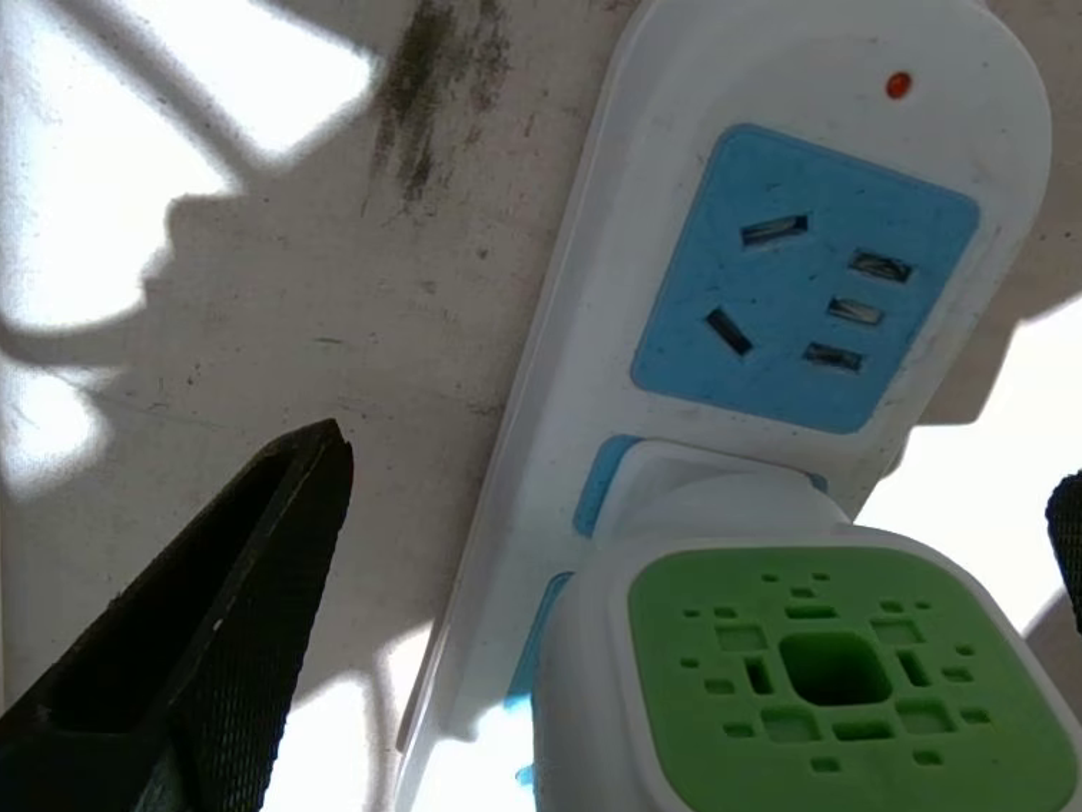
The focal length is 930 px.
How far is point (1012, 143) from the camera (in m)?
0.115
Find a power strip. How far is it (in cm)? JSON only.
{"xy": [805, 202], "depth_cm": 11.5}
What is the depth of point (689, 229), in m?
0.115
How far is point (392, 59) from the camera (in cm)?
11.8
